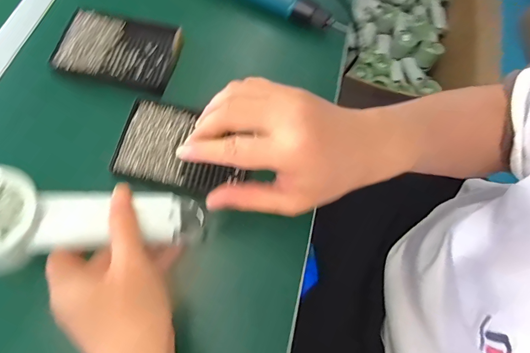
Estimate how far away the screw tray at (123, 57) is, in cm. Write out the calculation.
Endpoints: (62, 35), (176, 63)
Real size ≈ 14.3 cm
Apparent size = √((176 − 62)² + (63 − 35)²) = 117 px
Focal length ≈ 350 px
Depth = focal length × real size ÷ apparent size = 350 × 14.3 ÷ 117 = 42.8 cm
